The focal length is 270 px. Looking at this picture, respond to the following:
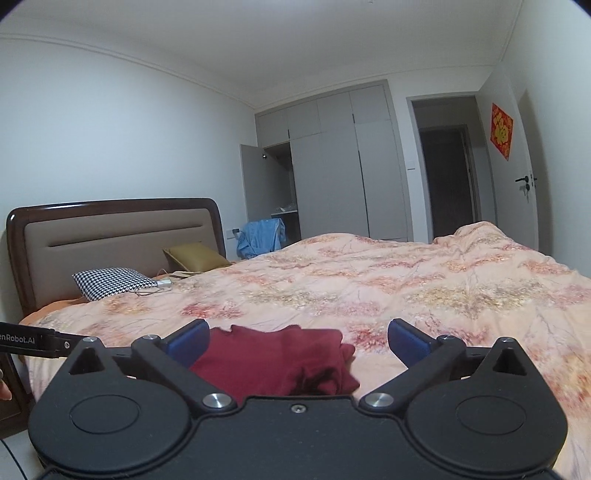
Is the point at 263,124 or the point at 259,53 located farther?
the point at 263,124

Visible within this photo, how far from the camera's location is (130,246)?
1616mm

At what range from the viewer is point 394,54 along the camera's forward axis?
241.7 centimetres

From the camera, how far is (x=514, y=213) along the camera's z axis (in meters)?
1.985

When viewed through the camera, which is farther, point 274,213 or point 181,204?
point 274,213

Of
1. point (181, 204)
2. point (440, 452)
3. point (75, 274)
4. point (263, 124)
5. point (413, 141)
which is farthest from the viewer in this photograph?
point (263, 124)

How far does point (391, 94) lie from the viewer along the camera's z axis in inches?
104.75

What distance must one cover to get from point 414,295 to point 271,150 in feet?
10.956

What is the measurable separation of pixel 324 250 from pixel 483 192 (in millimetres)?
3171

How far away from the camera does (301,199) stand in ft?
10.968

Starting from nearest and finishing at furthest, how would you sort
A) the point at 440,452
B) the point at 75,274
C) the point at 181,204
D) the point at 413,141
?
the point at 440,452, the point at 75,274, the point at 181,204, the point at 413,141

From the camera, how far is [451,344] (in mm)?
81

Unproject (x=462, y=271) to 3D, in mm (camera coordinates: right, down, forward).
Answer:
(513, 57, 761)

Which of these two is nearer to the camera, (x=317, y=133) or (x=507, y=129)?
(x=507, y=129)

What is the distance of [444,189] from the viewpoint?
3.791 meters

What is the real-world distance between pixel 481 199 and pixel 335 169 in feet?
7.555

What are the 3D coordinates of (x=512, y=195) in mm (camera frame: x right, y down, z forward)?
(1989, -542, 1960)

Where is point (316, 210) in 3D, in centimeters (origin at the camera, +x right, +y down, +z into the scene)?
(21.2, -51.7, 326.3)

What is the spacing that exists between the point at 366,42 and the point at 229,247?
270.4cm

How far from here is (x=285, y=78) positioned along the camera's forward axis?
2942mm

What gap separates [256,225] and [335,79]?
80.14 inches

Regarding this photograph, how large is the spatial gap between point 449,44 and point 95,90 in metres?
3.465

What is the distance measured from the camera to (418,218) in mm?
2797
